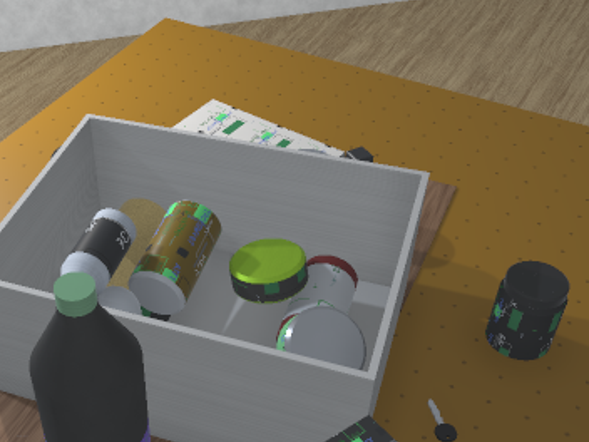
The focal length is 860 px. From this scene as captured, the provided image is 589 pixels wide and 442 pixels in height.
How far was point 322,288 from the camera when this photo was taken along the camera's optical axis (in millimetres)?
951

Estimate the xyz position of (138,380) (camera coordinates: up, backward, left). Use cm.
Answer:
(-12.0, -63.1, 11.6)

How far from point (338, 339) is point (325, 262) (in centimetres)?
13.7

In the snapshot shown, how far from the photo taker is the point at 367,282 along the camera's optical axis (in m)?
1.057

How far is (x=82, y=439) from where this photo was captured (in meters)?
0.629

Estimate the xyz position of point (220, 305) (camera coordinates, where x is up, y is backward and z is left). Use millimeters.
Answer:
(-100, -1011, 87)

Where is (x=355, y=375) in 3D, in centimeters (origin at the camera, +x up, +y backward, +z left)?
(-12.9, -72.5, -5.0)

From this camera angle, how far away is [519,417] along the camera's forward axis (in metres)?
0.923

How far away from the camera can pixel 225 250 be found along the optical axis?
3.557 feet

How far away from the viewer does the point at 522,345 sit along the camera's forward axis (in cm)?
96.2

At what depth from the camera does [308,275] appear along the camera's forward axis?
974mm

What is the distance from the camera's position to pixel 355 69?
4.769 feet

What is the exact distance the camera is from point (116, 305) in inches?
33.30
